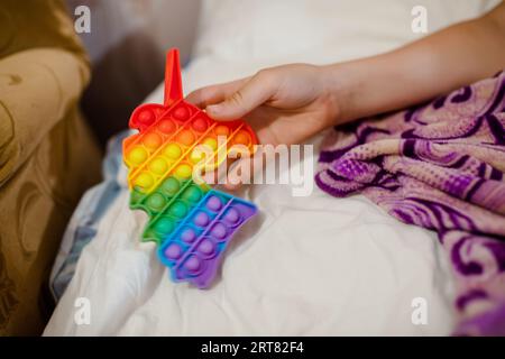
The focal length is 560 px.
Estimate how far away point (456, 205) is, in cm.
41.5
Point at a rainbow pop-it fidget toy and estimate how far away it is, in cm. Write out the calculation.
Location: (175, 184)
Edges: (168, 52), (200, 287)
Size in the image = √((200 - 168)² + (287 - 52)²) = 237 px
Physical size ≈ 18.5 cm
Distance = focal length × physical size / size in the image = 560 × 18.5 / 237 = 43.7 cm
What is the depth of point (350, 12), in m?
0.601
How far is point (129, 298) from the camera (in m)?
0.433
